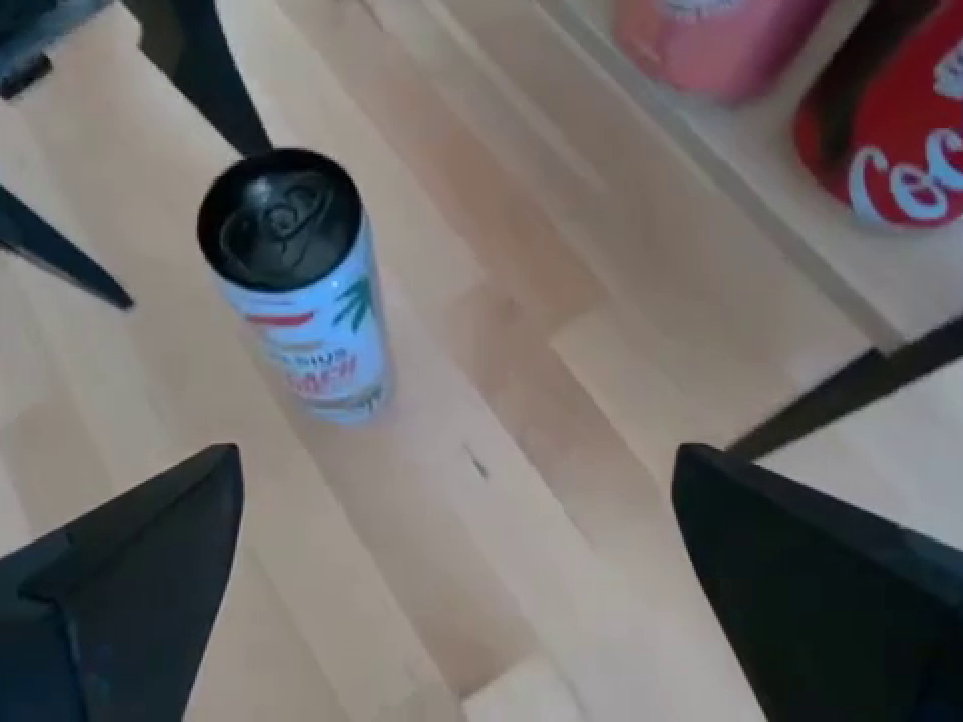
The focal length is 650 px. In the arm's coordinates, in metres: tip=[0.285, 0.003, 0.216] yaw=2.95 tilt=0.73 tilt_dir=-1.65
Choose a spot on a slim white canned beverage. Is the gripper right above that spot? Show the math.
Slim white canned beverage: at (285, 229)
Going straight down, the gripper lands at: (467, 562)
Offset right in the picture ≈ -0.054 m
Offset up in the picture ≈ 0.091 m
Picture right, in the arm's axes = (cos(yaw), sin(yaw)) = (cos(2.95), sin(2.95)) = (-0.982, 0.190)
Picture up, in the arm's axes = (-sin(yaw), cos(yaw)) = (-0.190, -0.982)
Move = offset right × picture right + offset up × picture up = -0.054 × (-0.982, 0.190) + 0.091 × (-0.190, -0.982) = (0.036, -0.100) m
Target = tip + move = (0.285, 0.003) + (0.036, -0.100) = (0.321, -0.097) m
Distance to move = √(0.036² + (-0.100)²) = 0.106 m
Lined up (within 0.02 m)? 0.106 ≥ 0.02, so no
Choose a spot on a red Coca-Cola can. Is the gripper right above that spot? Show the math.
Red Coca-Cola can: at (921, 109)
Going straight down, the gripper lands at: (467, 562)
Offset right in the picture ≈ 0.121 m
Offset up in the picture ≈ 0.100 m
Picture right, in the arm's axes = (cos(yaw), sin(yaw)) = (cos(2.95), sin(2.95)) = (-0.982, 0.190)
Picture up, in the arm's axes = (-sin(yaw), cos(yaw)) = (-0.190, -0.982)
Move = offset right × picture right + offset up × picture up = 0.121 × (-0.982, 0.190) + 0.100 × (-0.190, -0.982) = (-0.138, -0.075) m
Target = tip + move = (0.285, 0.003) + (-0.138, -0.075) = (0.147, -0.072) m
Distance to move = √((-0.138)² + (-0.075)²) = 0.157 m
Lined up (within 0.02 m)? 0.157 ≥ 0.02, so no
